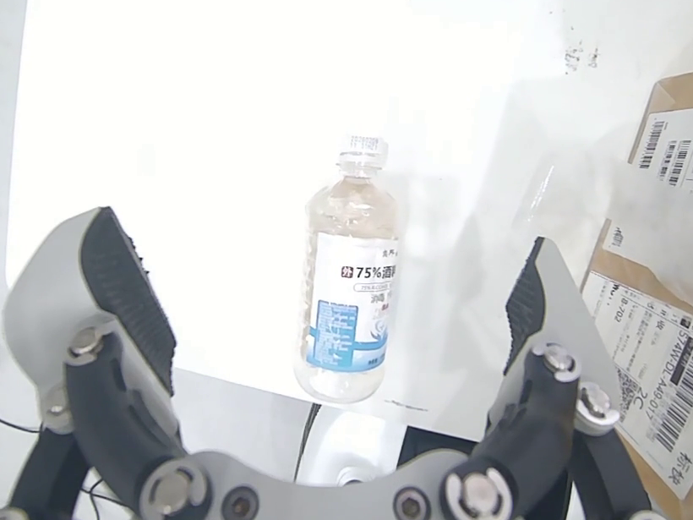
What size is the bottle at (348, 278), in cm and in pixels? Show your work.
Real size ≈ 18.0 cm
Edges: (339, 402), (359, 136)
Size in the image = √((359 − 339)² + (402 − 136)²) = 267 px
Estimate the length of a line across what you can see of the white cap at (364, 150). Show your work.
Real size ≈ 3.3 cm
Edges: (340, 146), (387, 154)
Size in the image = √((387 − 340)² + (154 − 146)²) = 48 px
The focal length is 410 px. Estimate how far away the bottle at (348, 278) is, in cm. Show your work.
Depth = focal length × real size / size in the image = 410 × 18.0 / 267 = 27.6 cm
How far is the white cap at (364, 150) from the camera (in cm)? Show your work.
Depth = focal length × real size / size in the image = 410 × 3.3 / 48 = 28.2 cm
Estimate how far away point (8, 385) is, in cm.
107.1
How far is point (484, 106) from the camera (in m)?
0.291
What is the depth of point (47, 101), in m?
0.317
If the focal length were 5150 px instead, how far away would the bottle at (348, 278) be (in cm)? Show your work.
Depth = focal length × real size / size in the image = 5150 × 18.0 / 267 = 347.2 cm
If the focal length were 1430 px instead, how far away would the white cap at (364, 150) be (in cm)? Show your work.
Depth = focal length × real size / size in the image = 1430 × 3.3 / 48 = 98.3 cm
